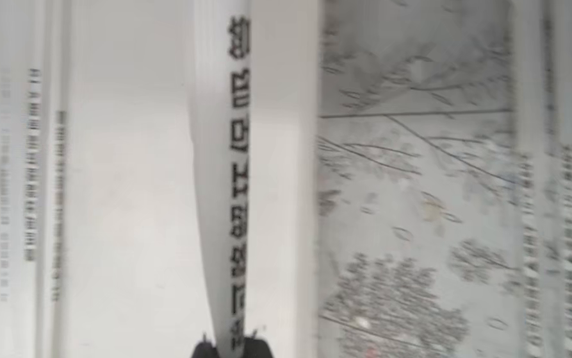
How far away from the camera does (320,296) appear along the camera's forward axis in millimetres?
211

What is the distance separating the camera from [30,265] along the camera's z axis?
0.684 feet

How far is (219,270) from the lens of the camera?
93 mm

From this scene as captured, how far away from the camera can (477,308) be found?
0.21 m

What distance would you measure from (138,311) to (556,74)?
0.21 meters

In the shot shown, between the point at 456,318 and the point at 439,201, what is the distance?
48 mm

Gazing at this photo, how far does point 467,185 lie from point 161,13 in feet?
0.50

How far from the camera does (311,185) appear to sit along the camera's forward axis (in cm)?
19.8

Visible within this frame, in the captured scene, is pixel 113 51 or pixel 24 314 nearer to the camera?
pixel 113 51

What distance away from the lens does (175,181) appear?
202mm

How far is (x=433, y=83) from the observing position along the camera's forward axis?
192 mm

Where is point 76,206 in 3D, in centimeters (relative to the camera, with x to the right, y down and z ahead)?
(-10.5, 1.2, 20.6)

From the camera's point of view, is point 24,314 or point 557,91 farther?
point 24,314

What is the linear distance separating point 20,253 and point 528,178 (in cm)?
23.7

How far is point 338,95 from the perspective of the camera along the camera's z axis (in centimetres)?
19.5

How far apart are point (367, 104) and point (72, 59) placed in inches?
5.57

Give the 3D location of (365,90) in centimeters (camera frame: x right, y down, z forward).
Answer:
(3.4, -3.8, 19.4)

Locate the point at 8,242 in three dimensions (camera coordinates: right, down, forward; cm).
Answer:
(-14.2, 3.0, 20.9)

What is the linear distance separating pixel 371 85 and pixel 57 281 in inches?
6.95

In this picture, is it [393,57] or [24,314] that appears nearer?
[393,57]

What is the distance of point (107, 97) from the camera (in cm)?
19.7
